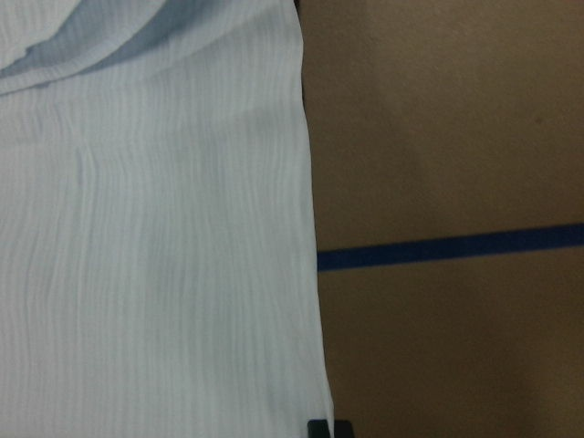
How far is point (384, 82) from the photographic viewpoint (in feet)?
0.66

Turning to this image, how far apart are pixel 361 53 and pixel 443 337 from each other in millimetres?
139

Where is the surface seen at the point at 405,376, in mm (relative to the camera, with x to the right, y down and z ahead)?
(53, 74, 197)

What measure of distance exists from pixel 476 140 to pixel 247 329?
0.14 meters

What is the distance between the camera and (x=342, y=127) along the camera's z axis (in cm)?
20.4

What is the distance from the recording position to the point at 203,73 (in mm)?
219

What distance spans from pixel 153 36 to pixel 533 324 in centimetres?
23.1

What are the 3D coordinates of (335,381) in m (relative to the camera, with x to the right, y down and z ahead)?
(0.020, 0.080, 0.205)

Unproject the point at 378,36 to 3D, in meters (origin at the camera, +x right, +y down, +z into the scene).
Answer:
(0.041, -0.087, 0.202)

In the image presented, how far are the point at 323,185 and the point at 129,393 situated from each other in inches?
5.75

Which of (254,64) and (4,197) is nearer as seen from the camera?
(254,64)

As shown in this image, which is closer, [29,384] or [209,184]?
[209,184]

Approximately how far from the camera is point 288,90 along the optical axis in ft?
0.69

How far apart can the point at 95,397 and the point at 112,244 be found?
0.08m

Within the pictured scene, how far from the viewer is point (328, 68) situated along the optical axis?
0.678 feet

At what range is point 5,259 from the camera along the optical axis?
23.6 centimetres

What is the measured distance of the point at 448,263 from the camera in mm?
193

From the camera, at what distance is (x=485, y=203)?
0.625 ft

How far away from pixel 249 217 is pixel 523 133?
0.13 metres

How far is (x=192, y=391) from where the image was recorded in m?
0.21

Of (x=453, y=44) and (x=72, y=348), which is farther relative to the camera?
(x=72, y=348)
